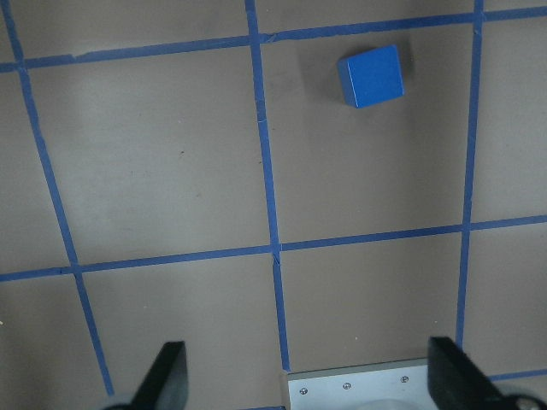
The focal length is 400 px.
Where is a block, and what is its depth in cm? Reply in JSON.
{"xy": [371, 77], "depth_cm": 38.6}
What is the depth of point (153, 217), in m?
0.472
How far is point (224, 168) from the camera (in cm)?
45.7
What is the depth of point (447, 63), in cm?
43.2
